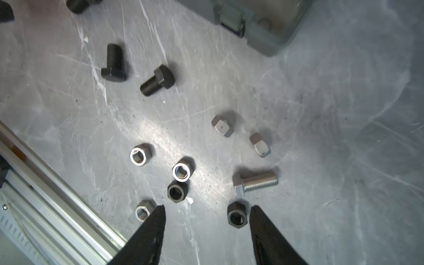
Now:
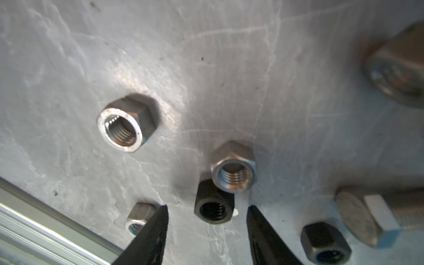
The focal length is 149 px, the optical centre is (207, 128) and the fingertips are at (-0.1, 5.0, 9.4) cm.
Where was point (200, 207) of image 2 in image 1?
[170, 192]
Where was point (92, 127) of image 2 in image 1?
[126, 158]
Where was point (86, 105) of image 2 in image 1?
[125, 149]
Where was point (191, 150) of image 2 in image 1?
[166, 165]
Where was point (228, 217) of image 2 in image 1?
[183, 197]
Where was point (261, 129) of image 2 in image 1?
[192, 152]
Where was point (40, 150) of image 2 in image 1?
[101, 173]
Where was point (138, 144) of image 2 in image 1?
[144, 161]
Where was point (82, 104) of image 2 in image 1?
[124, 149]
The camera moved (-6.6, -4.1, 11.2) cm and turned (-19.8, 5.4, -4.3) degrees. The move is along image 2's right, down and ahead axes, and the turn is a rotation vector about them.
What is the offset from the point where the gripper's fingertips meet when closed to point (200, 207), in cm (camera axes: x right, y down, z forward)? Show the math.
Match in image 1: (170, 192)
Lens distortion: small
Corrected for the turn = (170, 192) rotated by (19.8, -5.4, 4.3) degrees = (156, 135)
Parallax in y = 135 - 207 = -72 px
Pixels from centre = 135 - 128 = 7 px
Depth = (focal length × move down - pixels from centre × move ahead) / parallax = (149 × (-4.1) - 7 × 11.2) / (-72) = (-610.9 - 78.4) / (-72) = -689.3 / (-72) = 9.6 cm
Right of the camera ≈ -0.4 cm
Down from the camera ≈ 4.8 cm
Offset = (right, down, depth) - fingertips = (-0.4, 4.8, 9.6) - (-0.1, 5.0, 9.4) = (-0.3, -0.2, 0.2) cm
Between the fingers? yes
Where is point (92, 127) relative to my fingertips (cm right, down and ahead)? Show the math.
Match in image 1: (126, 158)
Lens distortion: small, but non-square pixels can throw off triangulation
Depth by eye ≈ 9.1 cm
Right of the camera = (x - centre x) × depth / focal length = (92 - 207) × 9.1 / 149 = -7.0 cm
Down from the camera = (y - centre y) × depth / focal length = (127 - 128) × 9.1 / 149 = -0.1 cm
Offset = (right, down, depth) - fingertips = (-7.0, -0.1, 9.1) - (-0.1, 5.0, 9.4) = (-6.9, -5.1, -0.3) cm
Between the fingers? no
